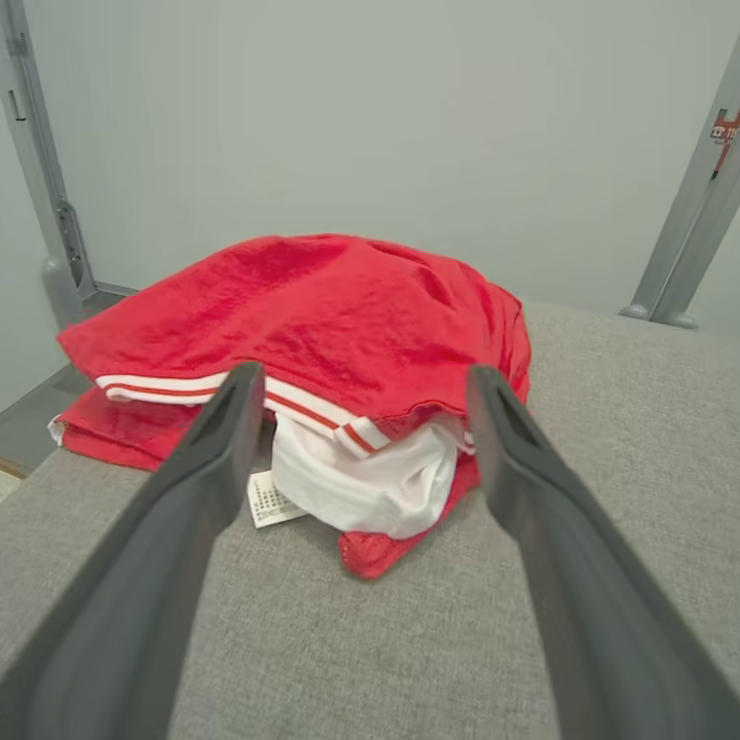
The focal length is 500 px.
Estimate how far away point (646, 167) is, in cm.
62.4
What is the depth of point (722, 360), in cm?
38.2
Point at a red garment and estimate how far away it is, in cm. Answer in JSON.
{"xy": [365, 317], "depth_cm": 25.8}
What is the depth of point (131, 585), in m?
0.06
